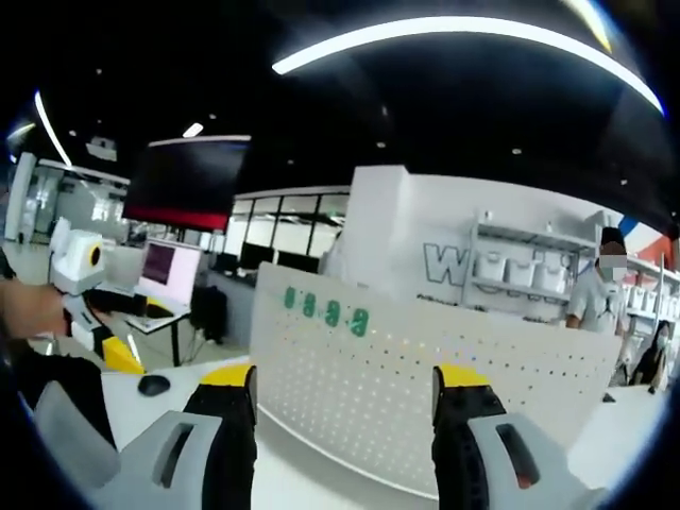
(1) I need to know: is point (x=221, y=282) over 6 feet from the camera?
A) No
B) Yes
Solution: B)
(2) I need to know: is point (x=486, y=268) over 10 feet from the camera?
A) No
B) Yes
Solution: A)
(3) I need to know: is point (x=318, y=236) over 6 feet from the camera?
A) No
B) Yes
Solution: B)
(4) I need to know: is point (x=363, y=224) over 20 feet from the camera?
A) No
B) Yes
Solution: A)
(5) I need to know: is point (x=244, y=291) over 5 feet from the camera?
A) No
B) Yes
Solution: B)
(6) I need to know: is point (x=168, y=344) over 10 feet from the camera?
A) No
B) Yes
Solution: A)
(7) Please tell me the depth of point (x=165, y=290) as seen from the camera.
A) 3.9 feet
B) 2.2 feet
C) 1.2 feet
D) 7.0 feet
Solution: B)
